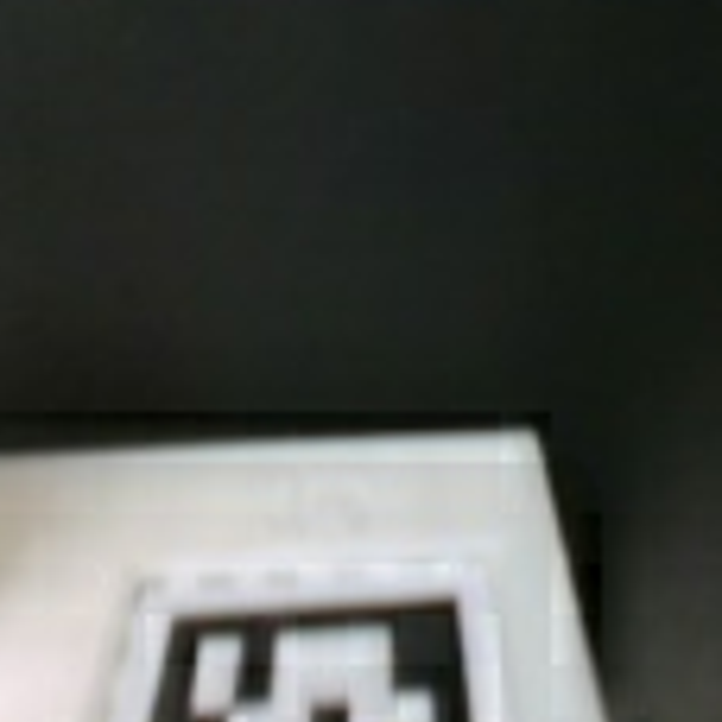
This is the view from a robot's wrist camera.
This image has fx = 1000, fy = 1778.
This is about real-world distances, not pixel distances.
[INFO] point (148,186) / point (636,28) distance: 4.2 centimetres
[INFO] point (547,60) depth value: 8.4 centimetres
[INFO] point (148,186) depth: 8.6 centimetres
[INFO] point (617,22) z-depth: 8.4 centimetres
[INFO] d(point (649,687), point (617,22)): 3.6 centimetres
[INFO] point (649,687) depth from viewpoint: 9.5 centimetres
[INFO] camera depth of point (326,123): 8.4 centimetres
